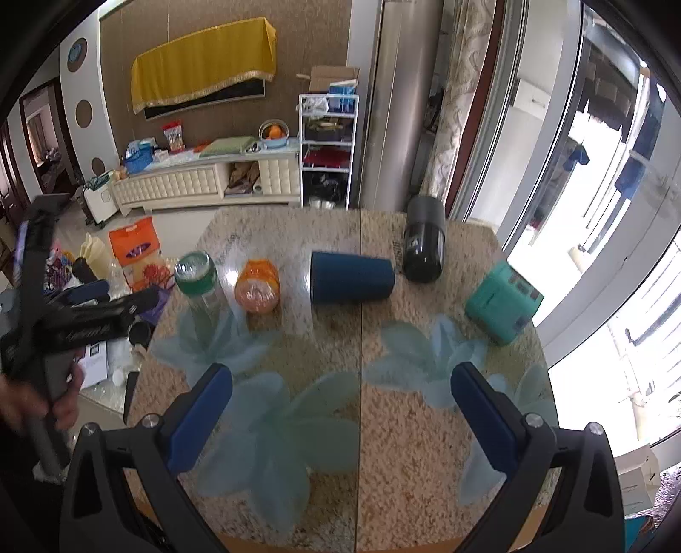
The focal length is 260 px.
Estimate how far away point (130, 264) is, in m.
0.636
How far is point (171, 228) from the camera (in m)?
1.637
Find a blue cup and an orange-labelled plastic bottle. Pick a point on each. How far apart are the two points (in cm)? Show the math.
Blue cup: at (351, 277), depth ≈ 34.8 cm
Orange-labelled plastic bottle: at (256, 287), depth ≈ 33.7 cm
Difference across the image ≈ 12.8 cm
Depth difference = 34.8 − 33.7 = 1.1 cm
Total distance = √(difference across the image² + depth difference²) = √(12.8² + 1.1²) = 12.8 cm
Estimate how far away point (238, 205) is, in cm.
212.5
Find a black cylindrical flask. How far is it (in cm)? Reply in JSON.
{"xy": [424, 245], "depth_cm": 38.9}
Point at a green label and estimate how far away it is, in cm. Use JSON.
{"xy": [198, 281], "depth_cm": 31.5}
